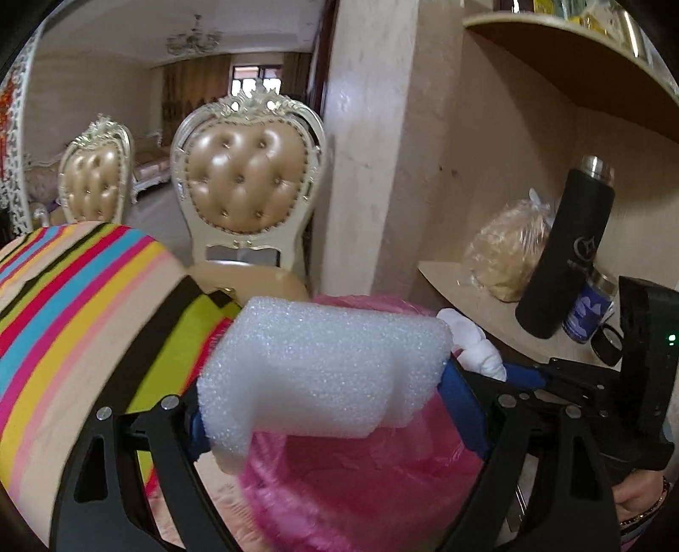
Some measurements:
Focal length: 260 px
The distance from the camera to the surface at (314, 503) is 11.0cm.
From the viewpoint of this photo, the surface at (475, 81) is 22.9cm away.
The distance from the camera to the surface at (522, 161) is 28.8cm.
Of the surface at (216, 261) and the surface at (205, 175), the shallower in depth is the surface at (205, 175).
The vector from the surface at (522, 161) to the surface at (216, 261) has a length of 92.5cm.
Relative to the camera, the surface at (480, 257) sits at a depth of 30.6cm.
